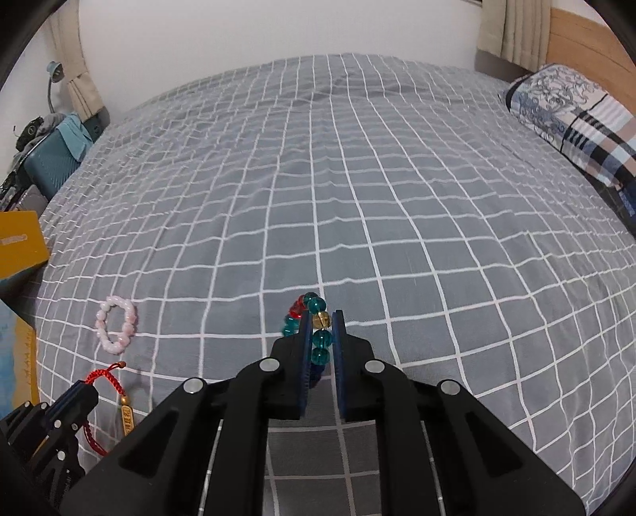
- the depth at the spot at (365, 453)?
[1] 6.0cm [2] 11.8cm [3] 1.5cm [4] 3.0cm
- [2] 11.8cm
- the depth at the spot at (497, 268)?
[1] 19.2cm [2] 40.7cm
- [1] 19.2cm
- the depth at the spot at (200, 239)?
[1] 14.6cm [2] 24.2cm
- [2] 24.2cm
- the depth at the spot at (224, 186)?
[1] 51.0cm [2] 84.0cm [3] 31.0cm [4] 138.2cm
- [3] 31.0cm
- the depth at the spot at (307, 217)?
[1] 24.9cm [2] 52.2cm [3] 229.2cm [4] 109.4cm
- [1] 24.9cm
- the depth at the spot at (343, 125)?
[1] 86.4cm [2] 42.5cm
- [2] 42.5cm
